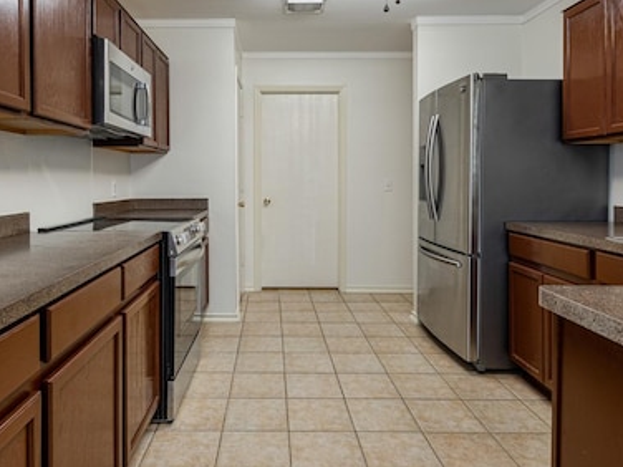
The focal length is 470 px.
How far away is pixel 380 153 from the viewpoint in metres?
4.71

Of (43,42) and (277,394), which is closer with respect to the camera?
(43,42)

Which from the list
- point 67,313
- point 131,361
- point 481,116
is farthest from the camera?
point 481,116

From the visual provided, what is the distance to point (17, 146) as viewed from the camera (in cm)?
196

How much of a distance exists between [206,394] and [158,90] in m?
2.07

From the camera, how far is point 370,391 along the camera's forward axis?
2.68m

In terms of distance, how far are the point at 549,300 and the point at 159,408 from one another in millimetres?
1832

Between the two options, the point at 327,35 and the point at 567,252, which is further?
the point at 327,35

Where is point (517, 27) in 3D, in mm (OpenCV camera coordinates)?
(1606, -1641, 3736)

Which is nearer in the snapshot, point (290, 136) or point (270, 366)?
point (270, 366)

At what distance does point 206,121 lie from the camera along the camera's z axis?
363 cm

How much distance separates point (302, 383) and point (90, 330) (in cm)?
160

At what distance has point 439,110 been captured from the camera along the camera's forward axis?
316cm

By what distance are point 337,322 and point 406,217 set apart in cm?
144

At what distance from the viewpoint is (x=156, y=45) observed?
11.2 ft

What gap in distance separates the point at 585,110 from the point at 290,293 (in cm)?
301

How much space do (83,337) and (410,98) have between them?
408 cm

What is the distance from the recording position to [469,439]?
7.40 feet

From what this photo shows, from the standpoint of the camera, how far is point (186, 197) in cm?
366

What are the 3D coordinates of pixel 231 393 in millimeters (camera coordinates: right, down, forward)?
(-448, 852, 2569)

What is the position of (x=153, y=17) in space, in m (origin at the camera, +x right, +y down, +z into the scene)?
(-1.26, -1.71, 3.43)

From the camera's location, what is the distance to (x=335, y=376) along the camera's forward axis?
9.35 ft

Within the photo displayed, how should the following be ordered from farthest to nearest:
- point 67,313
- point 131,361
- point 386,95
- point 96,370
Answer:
point 386,95, point 131,361, point 96,370, point 67,313
